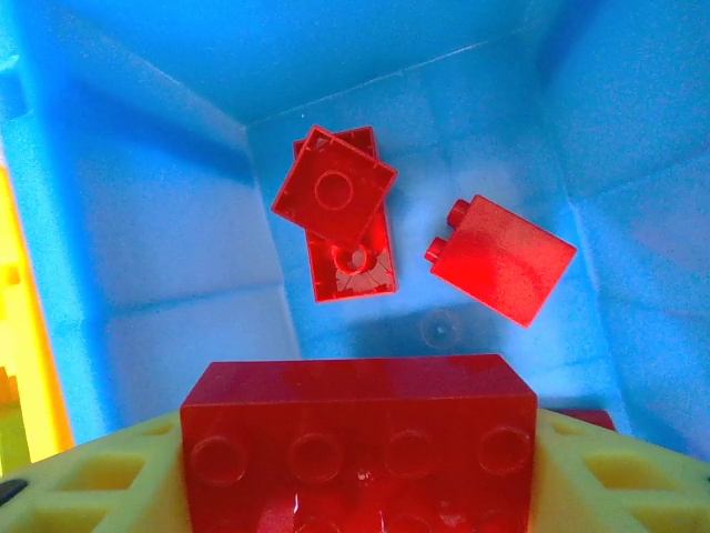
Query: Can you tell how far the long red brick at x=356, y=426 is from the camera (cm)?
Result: About 7.2 centimetres.
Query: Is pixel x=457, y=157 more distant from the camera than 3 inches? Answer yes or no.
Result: Yes.
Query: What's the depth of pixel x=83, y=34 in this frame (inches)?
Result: About 4.2 inches.
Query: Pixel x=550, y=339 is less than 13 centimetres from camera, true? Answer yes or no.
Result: No.
